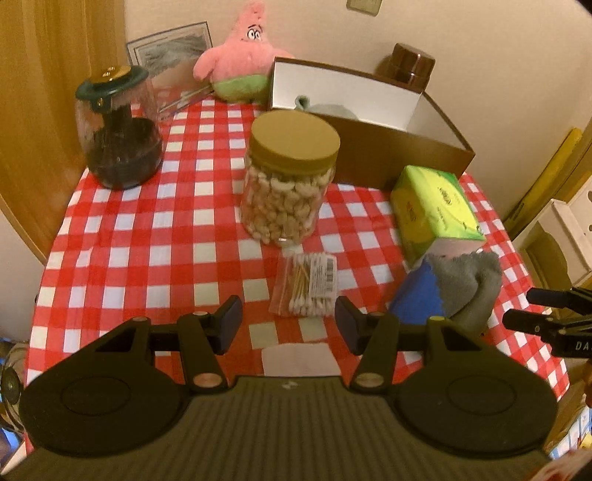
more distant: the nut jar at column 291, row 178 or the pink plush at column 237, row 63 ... The pink plush.
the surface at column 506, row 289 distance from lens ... 0.36 m.
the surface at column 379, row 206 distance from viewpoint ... 0.42 m.
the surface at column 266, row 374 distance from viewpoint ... 0.25 m.
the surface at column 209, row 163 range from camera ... 0.42 m.
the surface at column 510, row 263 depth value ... 0.39 m.
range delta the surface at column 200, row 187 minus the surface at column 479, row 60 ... -0.21 m.
